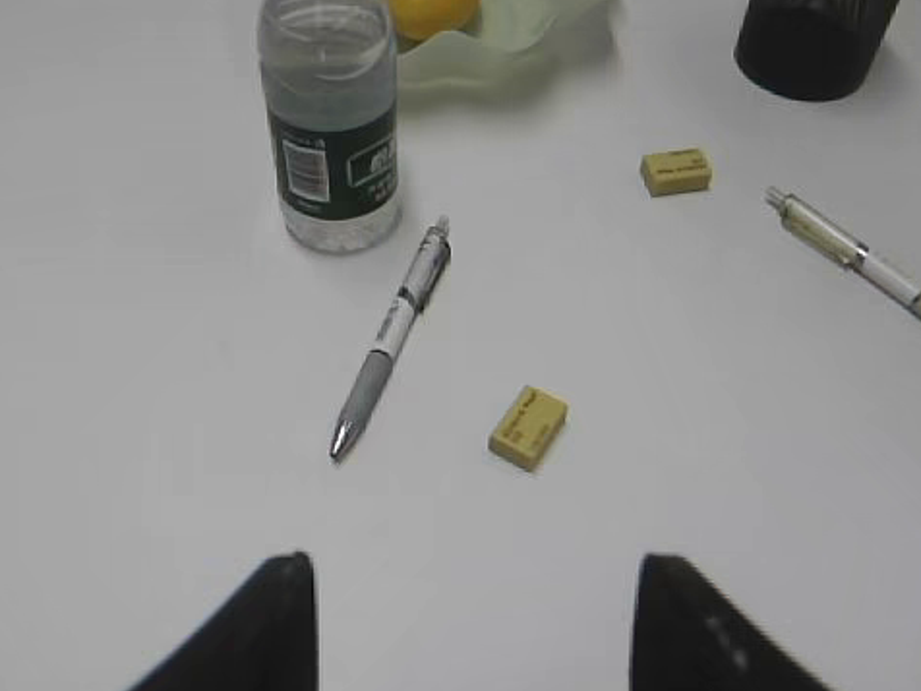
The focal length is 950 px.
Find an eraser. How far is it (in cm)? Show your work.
Location: (529, 428)
Edge pixels: (508, 462), (549, 394)
Size in pixels = sqrt((549 - 508)^2 + (462 - 394)^2) = 79 px
Physical size: about 3.5 cm
Distance = focal length * physical size / size in pixels = 950 * 3.5 / 79 = 42.1 cm
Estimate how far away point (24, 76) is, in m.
0.56
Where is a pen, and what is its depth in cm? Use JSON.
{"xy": [387, 341], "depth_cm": 42.9}
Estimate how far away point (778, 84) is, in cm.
55.7
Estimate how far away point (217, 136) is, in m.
0.53
